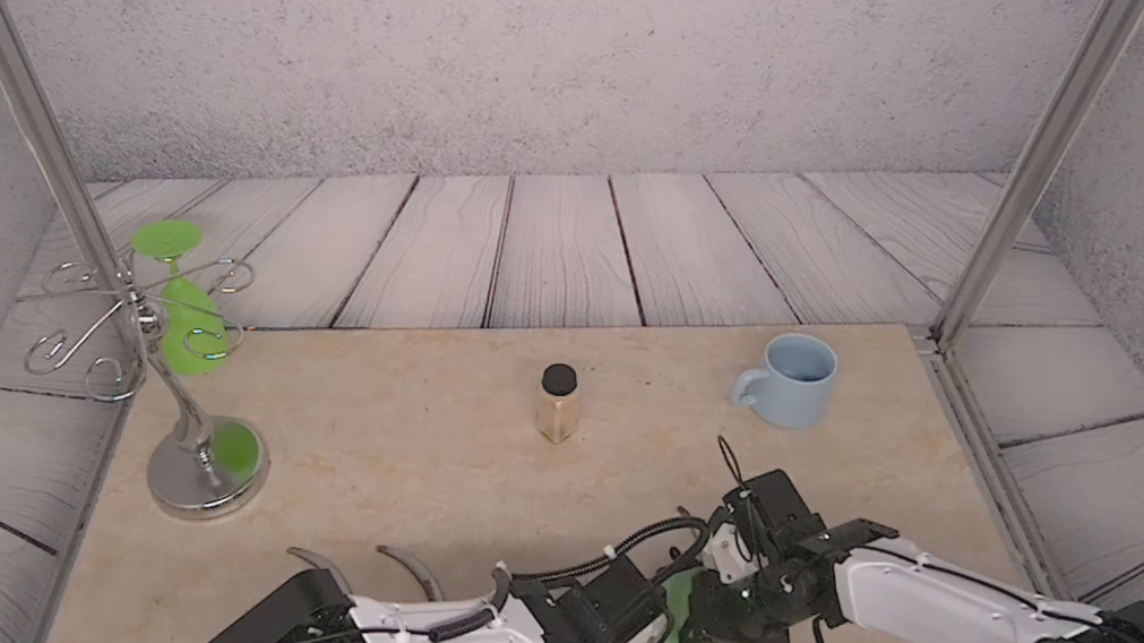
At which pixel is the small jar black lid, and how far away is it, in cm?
(557, 393), 105.4 cm
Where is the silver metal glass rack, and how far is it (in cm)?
(208, 469), 107.6 cm
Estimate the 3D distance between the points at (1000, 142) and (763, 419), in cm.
43.9
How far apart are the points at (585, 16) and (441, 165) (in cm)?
25.1
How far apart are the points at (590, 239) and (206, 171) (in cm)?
50.2
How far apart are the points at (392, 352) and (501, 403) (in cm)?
18.8
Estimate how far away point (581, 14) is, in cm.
93.0
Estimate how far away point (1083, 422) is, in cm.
99.8
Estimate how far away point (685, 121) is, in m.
1.03
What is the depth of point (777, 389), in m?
1.09
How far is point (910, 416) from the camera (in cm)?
114.9
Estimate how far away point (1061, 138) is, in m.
1.00
